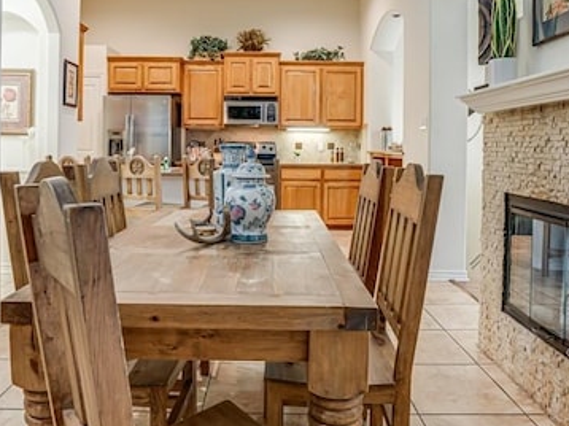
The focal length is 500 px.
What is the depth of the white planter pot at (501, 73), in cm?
245.9
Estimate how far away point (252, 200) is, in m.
1.68
